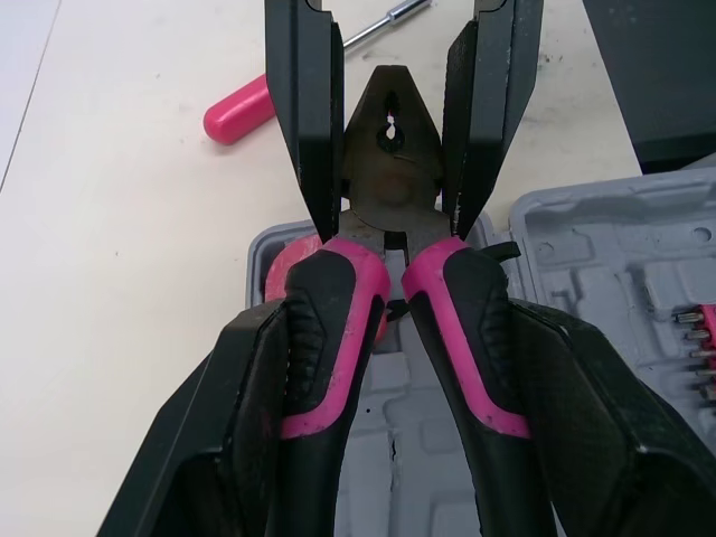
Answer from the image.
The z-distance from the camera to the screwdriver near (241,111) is 26.1 centimeters.
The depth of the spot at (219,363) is 6.9 centimeters.
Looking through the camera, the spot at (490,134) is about 9.3 centimeters away.
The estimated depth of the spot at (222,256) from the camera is 24.1 centimeters.
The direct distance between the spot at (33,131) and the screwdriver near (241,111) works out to 16.5 centimeters.
